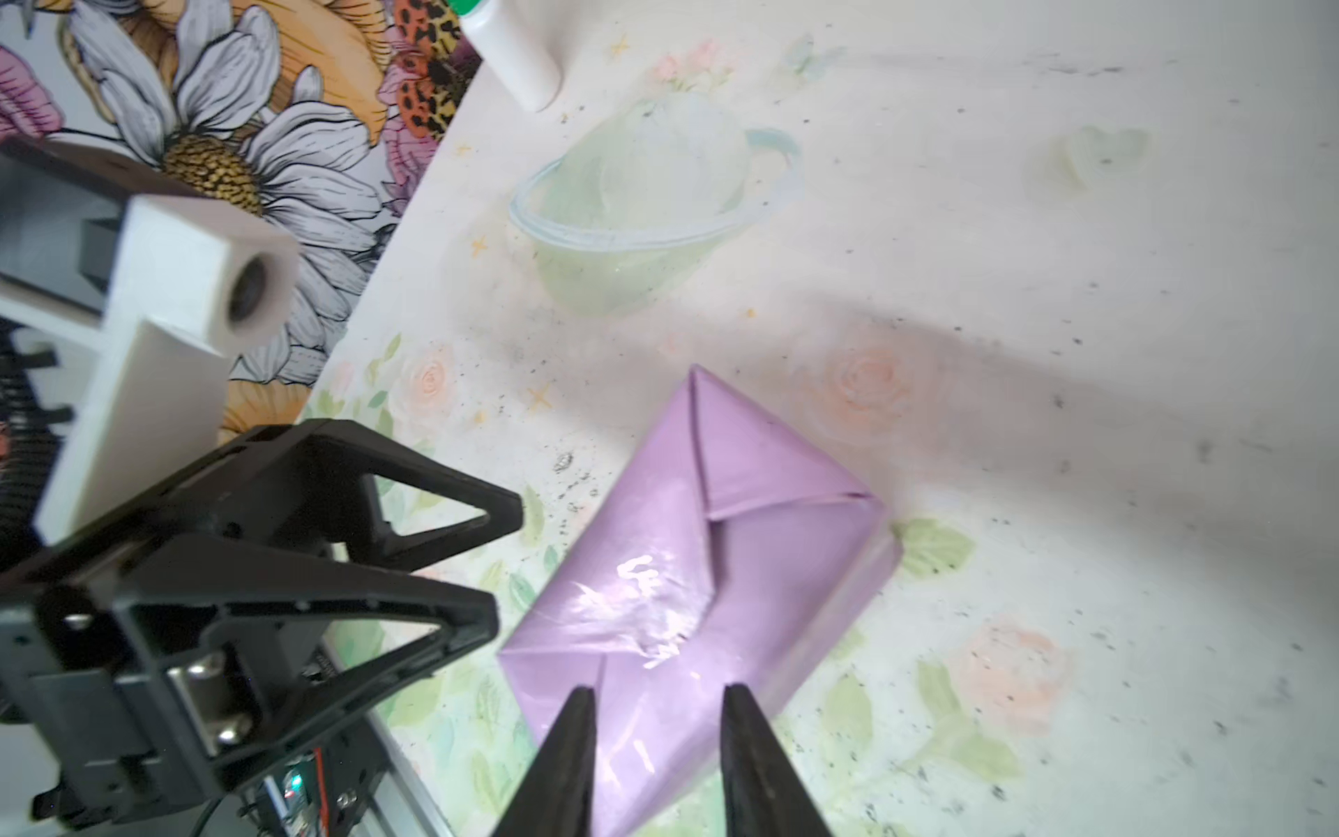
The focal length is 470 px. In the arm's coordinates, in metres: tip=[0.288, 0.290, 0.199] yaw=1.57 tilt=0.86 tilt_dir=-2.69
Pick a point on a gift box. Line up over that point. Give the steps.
Gift box: at (722, 570)
Where the gripper would land: (734, 670)
Error right in the image ≈ -0.001 m
Error up in the image ≈ 0.027 m
Image right, in the arm's axes = (cos(yaw), sin(yaw)) = (cos(1.57), sin(1.57)) = (0.001, 1.000)
Image up, in the arm's axes = (-sin(yaw), cos(yaw)) = (-1.000, 0.001)
Move = error right × image right + error up × image up = -0.001 × (0.001, 1.000) + 0.027 × (-1.000, 0.001) = (-0.027, -0.001) m
Target = tip + move = (0.288, 0.290) + (-0.027, -0.001) = (0.261, 0.289) m
Length of the move = √((-0.027)² + (-0.001)²) = 0.027 m
Lined up to begin with (within 0.02 m)? 0.027 ≥ 0.02, so no
